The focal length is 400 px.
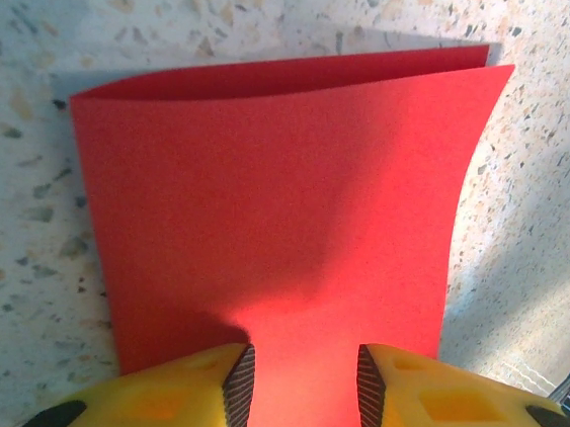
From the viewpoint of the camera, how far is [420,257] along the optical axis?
0.12 metres

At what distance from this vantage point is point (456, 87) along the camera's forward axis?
3.56 inches

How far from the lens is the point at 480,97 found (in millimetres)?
98

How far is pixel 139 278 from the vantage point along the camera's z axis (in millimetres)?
65

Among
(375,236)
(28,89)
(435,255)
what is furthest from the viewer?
(435,255)

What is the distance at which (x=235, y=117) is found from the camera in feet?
0.20

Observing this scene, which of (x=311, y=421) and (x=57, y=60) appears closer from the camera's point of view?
(x=57, y=60)

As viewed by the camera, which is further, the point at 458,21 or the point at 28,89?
the point at 458,21

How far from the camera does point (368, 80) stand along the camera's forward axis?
0.246 feet

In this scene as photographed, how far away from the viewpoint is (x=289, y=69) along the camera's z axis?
0.07 metres

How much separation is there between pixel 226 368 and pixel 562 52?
13.2 centimetres

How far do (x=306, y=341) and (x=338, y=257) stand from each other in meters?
0.03

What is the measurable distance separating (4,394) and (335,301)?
0.224 feet

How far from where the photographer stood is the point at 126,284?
0.07m

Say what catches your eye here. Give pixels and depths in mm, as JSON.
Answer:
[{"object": "paper", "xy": [277, 197], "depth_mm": 74}]

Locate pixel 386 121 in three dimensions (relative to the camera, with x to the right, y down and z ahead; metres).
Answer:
(0.021, -0.019, 0.081)

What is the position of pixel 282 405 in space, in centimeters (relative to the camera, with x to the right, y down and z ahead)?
(-0.1, 5.3, 10.9)

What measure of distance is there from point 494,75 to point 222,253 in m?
0.08
